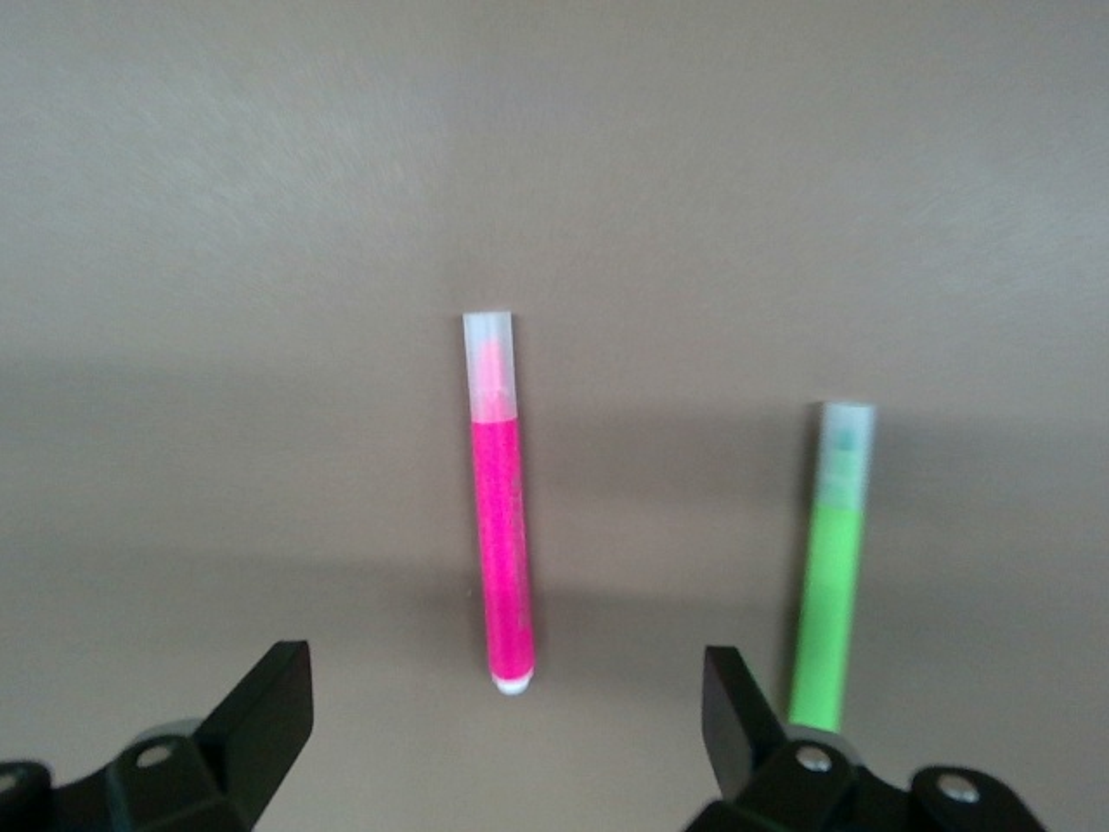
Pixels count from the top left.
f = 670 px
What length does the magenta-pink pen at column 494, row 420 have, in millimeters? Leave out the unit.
131
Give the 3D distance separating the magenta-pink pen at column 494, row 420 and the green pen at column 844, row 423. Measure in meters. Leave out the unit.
0.113
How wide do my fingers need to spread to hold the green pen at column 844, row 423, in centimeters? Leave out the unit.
1.6
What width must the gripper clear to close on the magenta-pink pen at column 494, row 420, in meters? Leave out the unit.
0.015
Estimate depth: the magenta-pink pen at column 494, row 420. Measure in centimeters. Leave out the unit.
21.5
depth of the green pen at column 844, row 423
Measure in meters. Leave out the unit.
0.217
